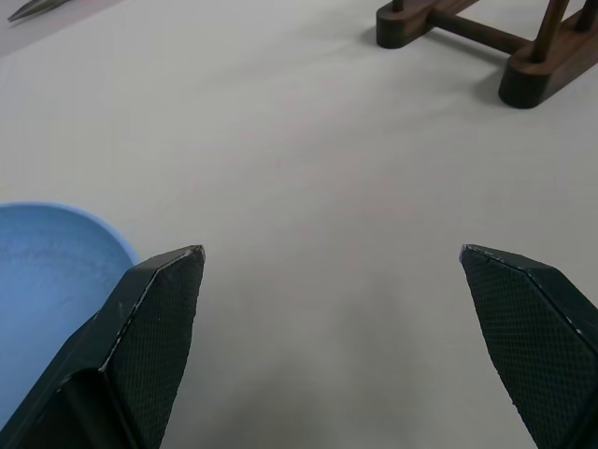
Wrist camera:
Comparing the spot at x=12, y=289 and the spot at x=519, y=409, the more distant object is the spot at x=12, y=289.
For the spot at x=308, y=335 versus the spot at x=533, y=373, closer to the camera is the spot at x=533, y=373.
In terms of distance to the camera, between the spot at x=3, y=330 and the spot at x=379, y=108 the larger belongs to the spot at x=379, y=108.
